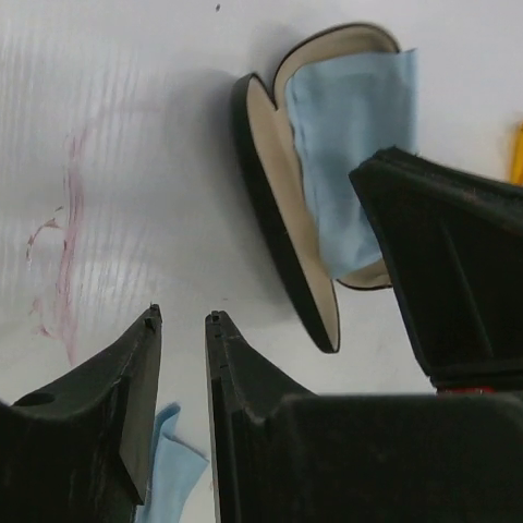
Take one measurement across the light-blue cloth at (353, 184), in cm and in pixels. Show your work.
Actual size ≈ 11.9 cm
Edges: (350, 56), (356, 270)
Size in the image = sqrt((356 - 350)^2 + (270 - 56)^2) = 214 px
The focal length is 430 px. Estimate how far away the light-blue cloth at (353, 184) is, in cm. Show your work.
Depth = focal length * actual size / size in the image = 430 * 11.9 / 214 = 23.9 cm
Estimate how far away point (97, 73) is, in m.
0.176
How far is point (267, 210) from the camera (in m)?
0.188
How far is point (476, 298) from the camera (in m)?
0.141
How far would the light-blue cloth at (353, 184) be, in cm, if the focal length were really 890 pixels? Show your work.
Depth = focal length * actual size / size in the image = 890 * 11.9 / 214 = 49.5 cm
